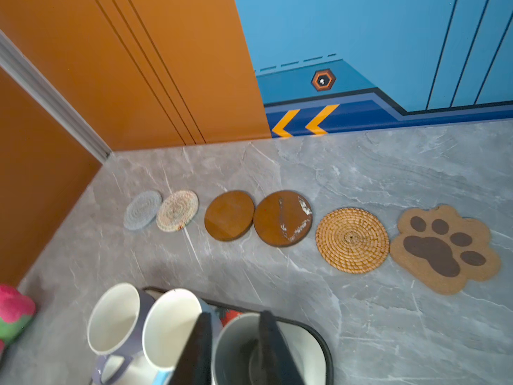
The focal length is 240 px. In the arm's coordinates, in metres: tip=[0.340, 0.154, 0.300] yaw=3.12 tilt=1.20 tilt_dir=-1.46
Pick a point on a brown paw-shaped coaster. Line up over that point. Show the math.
Brown paw-shaped coaster: pixel (439, 248)
Where the gripper would land: (312, 380)
Error right in the image ≈ 0.203 m
Error up in the image ≈ 0.131 m
Image right, in the arm's axes = (cos(yaw), sin(yaw)) = (cos(3.12), sin(3.12)) = (-1.000, 0.022)
Image up, in the arm's axes = (-sin(yaw), cos(yaw)) = (-0.022, -1.000)
Move = error right * image right + error up * image up = 0.203 * (-1.000, 0.022) + 0.131 * (-0.022, -1.000) = (-0.206, -0.127) m
Target = tip + move = (0.340, 0.154) + (-0.206, -0.127) = (0.134, 0.027) m
Distance to move = sqrt((-0.206)^2 + (-0.127)^2) = 0.242 m
Already lined up (within 0.02 m)? 0.242 >= 0.02, so no
